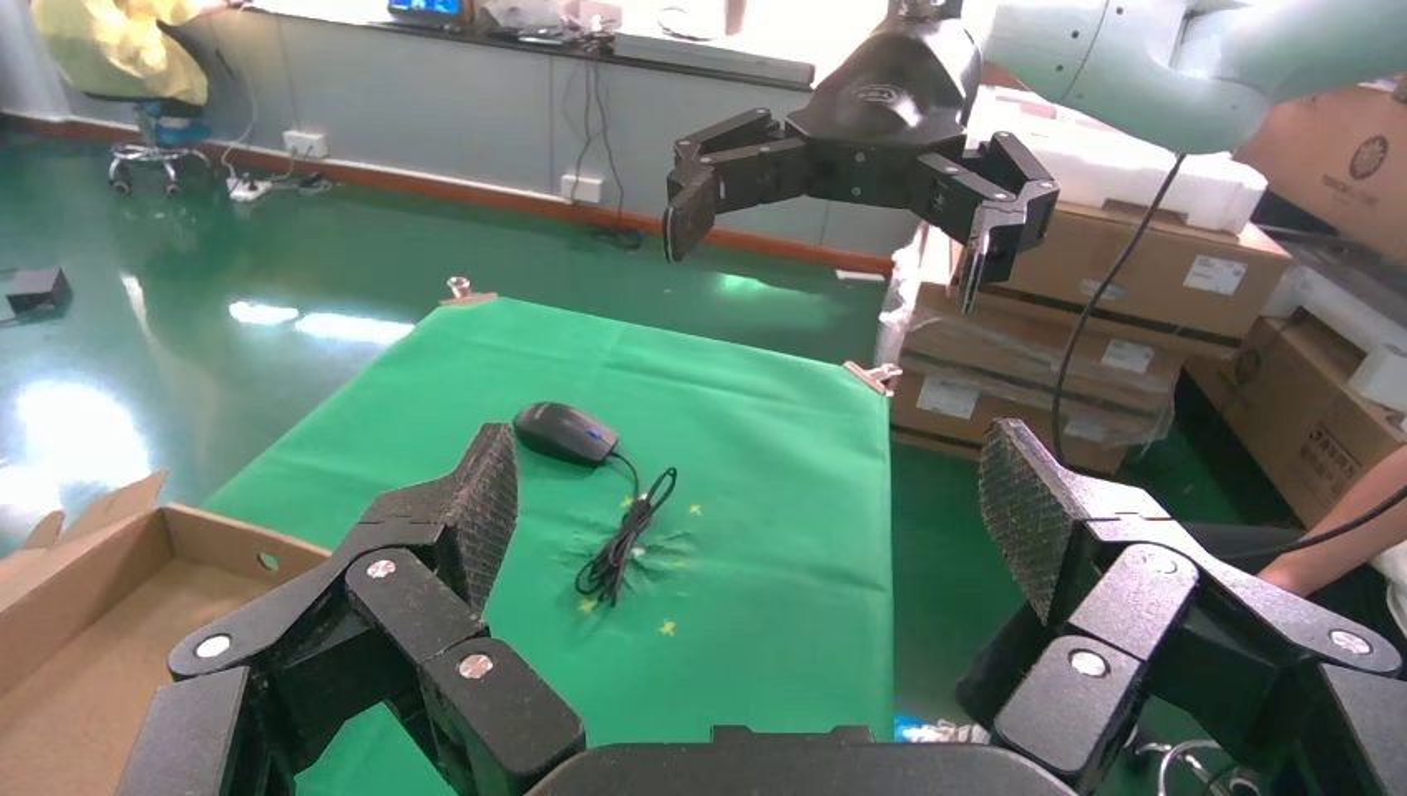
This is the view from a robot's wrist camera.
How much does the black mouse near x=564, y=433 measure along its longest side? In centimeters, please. 9.7 cm
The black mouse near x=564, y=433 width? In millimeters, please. 52 mm
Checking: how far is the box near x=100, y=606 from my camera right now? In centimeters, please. 49.7 cm
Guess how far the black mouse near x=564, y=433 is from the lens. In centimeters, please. 67.9 cm
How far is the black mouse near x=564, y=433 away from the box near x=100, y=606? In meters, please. 0.360 m
